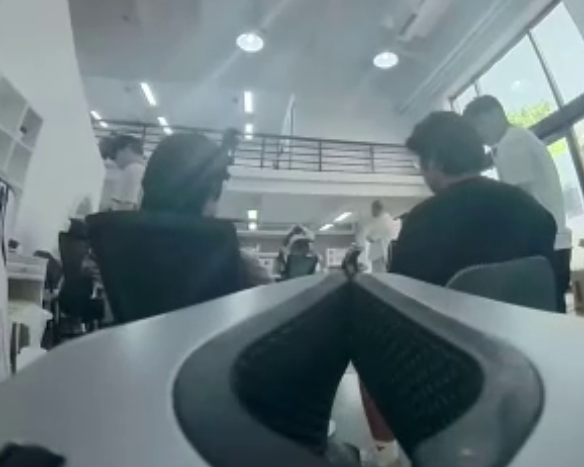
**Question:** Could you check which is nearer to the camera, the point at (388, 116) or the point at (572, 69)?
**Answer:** point at (572, 69)

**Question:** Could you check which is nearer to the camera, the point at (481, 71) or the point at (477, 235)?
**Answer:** point at (477, 235)

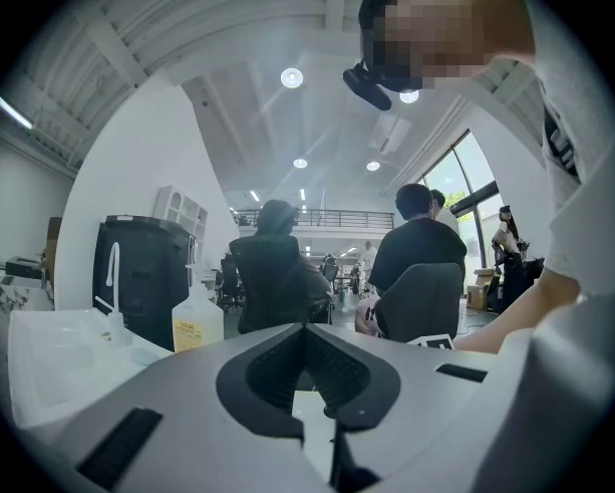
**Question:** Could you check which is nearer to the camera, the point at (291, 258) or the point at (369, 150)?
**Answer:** point at (291, 258)

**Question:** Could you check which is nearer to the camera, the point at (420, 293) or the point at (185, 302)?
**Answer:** point at (185, 302)

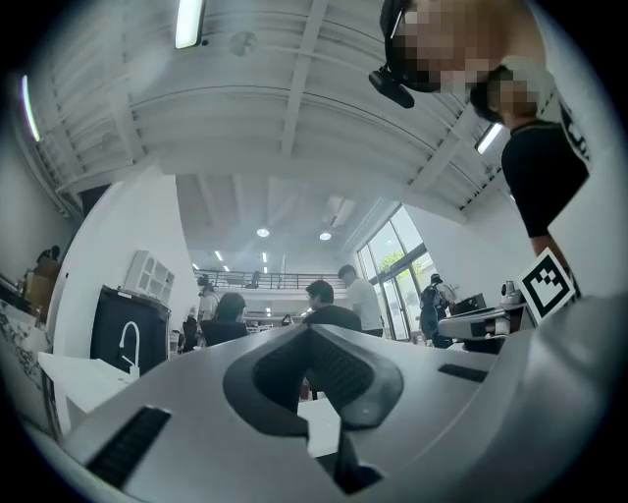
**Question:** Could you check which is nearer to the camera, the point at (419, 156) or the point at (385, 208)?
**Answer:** point at (419, 156)

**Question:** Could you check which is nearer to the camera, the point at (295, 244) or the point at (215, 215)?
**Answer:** point at (215, 215)

